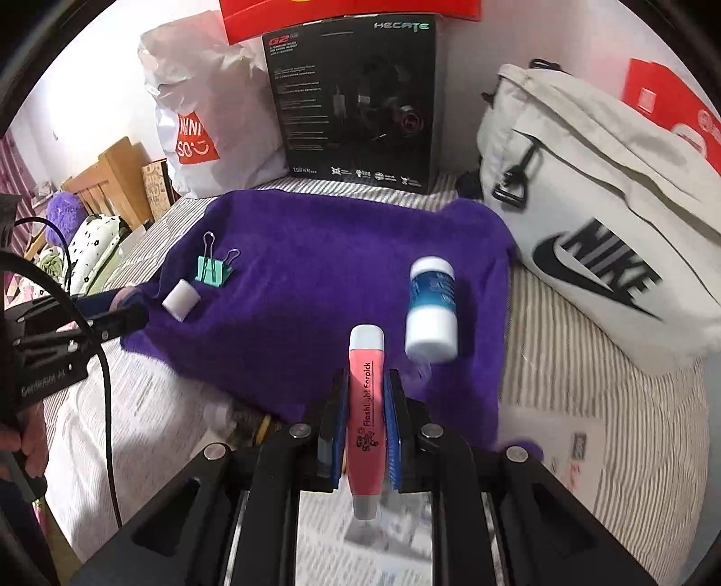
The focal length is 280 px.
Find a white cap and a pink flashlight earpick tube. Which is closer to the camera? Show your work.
White cap: pixel (364, 336), depth ≈ 12.8 cm
Pink flashlight earpick tube: pixel (364, 440), depth ≈ 10.2 cm
Depths: 10.2 < 12.8
Closer to the camera: pink flashlight earpick tube
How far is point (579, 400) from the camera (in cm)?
16.7
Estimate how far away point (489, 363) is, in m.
0.164
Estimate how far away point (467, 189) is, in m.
0.322
